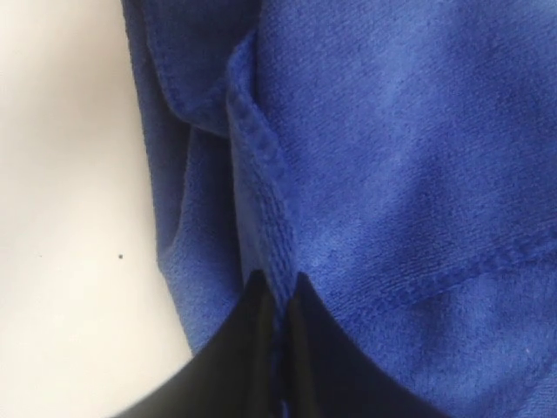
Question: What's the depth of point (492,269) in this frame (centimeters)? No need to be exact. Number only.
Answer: 14

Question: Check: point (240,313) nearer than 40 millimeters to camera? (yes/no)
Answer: no

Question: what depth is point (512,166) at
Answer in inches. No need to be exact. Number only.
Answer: 5

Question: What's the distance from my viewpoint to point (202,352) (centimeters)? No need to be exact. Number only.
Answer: 8

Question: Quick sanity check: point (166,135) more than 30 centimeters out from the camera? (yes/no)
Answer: no

